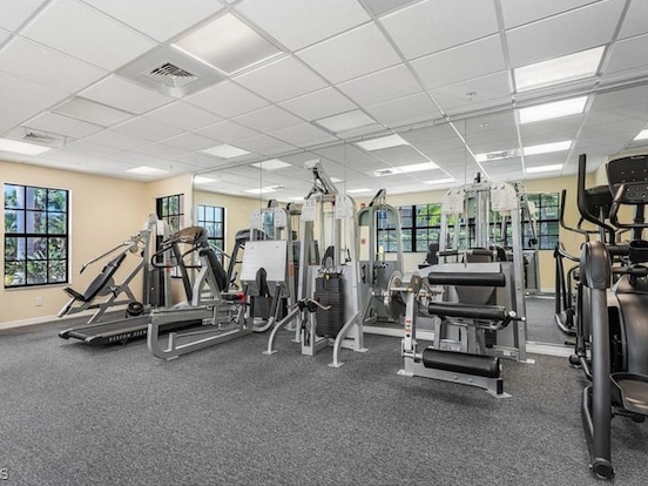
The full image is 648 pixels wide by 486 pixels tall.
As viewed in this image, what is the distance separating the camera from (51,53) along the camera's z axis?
2719mm

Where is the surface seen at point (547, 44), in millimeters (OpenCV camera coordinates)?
(1763, -1577, 2904)

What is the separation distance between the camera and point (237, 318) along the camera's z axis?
5.00 metres

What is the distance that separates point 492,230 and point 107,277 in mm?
6298

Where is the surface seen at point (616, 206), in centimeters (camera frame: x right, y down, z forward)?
(178, -23, 227)

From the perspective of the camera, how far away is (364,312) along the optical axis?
510 cm

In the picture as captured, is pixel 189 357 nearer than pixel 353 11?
No

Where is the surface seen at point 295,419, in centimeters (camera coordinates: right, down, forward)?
(-21, 126, 253)

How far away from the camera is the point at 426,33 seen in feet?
8.86

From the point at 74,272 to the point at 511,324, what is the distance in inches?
285

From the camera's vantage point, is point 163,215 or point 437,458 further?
point 163,215

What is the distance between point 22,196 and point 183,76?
16.1ft

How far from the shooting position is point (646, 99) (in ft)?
13.0

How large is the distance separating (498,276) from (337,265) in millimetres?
2044

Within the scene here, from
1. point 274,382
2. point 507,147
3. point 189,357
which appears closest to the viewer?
point 274,382

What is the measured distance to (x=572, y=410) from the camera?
273 centimetres

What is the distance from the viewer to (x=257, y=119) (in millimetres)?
4344

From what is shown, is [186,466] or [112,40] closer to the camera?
[186,466]

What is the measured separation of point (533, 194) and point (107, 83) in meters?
6.98

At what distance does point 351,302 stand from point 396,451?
222 centimetres

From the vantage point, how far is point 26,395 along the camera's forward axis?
9.52 feet

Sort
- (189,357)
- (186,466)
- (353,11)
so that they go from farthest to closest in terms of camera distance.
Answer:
1. (189,357)
2. (353,11)
3. (186,466)

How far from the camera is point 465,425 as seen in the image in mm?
2480
